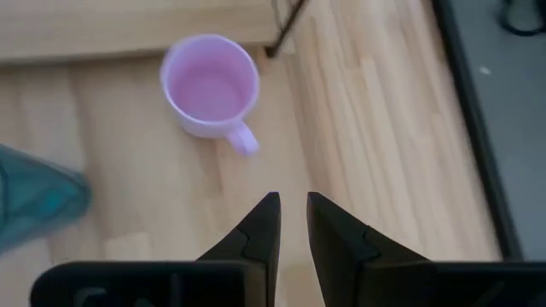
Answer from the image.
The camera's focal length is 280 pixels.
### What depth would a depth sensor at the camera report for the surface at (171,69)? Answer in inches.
10.0 inches

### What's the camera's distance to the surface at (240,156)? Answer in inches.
13.4 inches

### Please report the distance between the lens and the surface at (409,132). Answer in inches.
16.0 inches

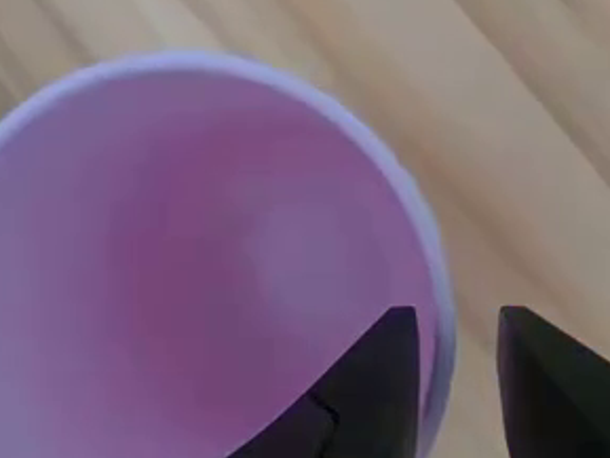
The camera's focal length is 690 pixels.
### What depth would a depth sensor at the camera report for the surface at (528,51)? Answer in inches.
7.2 inches

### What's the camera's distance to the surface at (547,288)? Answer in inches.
7.3 inches

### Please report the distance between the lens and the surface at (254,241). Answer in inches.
7.4 inches

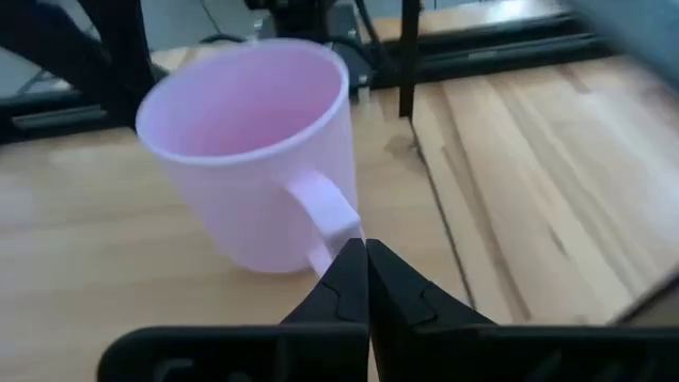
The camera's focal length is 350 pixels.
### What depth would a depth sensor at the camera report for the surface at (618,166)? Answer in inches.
10.3 inches

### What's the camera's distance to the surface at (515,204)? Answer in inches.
9.9 inches

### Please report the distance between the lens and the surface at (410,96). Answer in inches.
10.0 inches

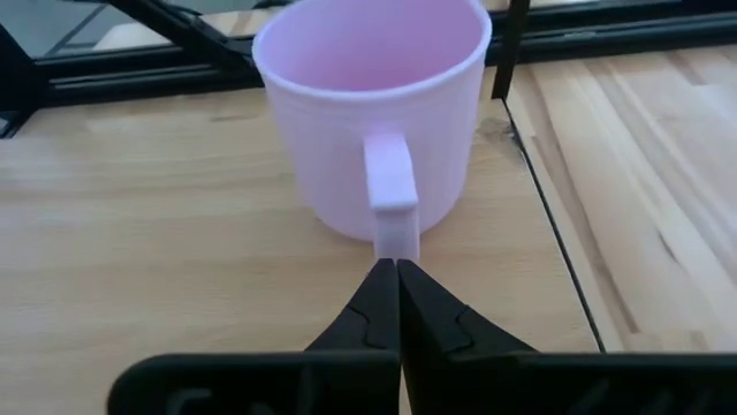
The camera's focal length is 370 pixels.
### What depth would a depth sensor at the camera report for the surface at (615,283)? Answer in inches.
8.0 inches

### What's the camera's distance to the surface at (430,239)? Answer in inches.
7.3 inches

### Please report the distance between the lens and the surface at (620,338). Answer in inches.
7.3 inches

